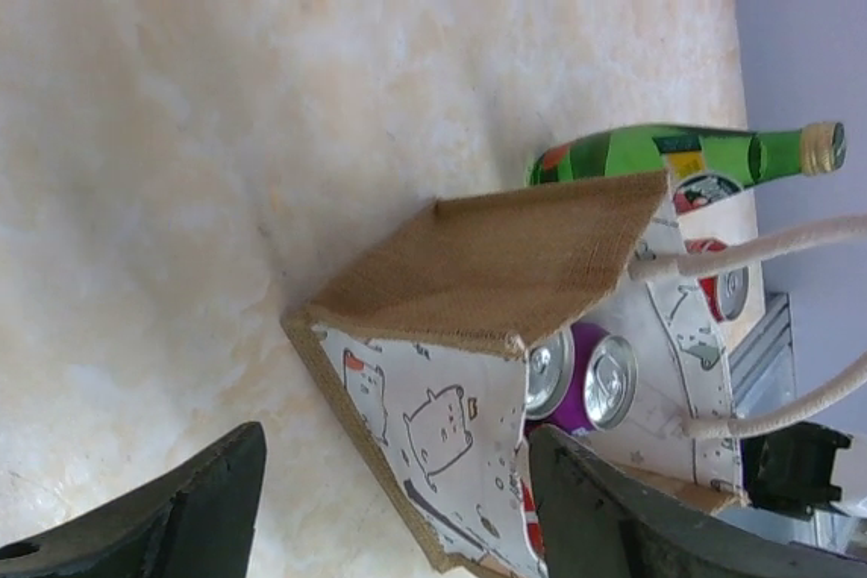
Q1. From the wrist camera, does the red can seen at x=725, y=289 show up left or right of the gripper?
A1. Right for the red can seen at x=725, y=289.

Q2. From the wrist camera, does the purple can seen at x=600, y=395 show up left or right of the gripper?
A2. Right for the purple can seen at x=600, y=395.

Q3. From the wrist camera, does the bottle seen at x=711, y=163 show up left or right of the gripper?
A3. Right for the bottle seen at x=711, y=163.

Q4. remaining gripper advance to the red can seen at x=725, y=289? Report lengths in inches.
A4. 8.9 inches or so.

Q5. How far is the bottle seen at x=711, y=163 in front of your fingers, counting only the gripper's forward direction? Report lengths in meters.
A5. Looks like 0.238 meters.

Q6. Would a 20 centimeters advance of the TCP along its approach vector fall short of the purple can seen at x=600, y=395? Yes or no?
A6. no

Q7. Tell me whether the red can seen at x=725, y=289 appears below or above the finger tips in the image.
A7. In the image, the red can seen at x=725, y=289 is above the finger tips.

